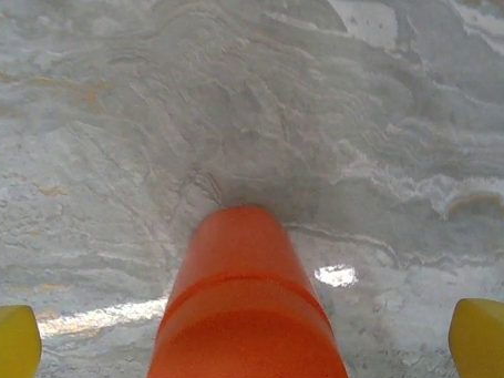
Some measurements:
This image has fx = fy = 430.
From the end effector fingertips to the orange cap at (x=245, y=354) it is 13 mm.
